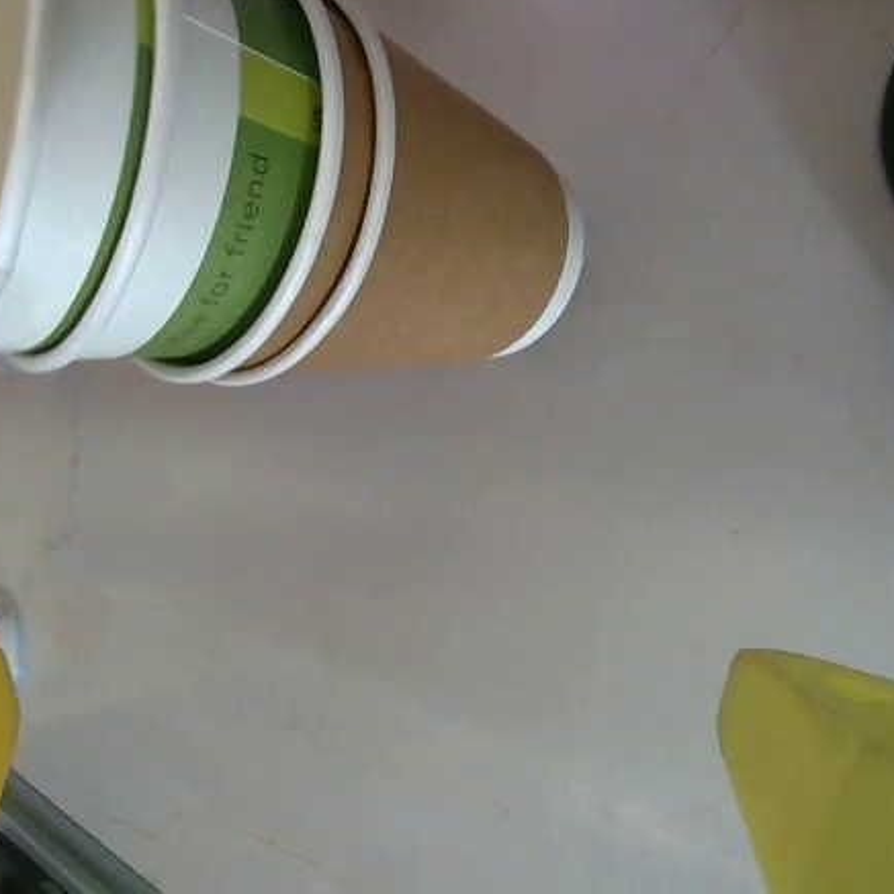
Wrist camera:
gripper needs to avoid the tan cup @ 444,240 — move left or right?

Left.

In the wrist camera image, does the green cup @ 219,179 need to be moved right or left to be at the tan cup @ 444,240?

Right.

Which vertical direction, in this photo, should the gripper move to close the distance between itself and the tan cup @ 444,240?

Up.

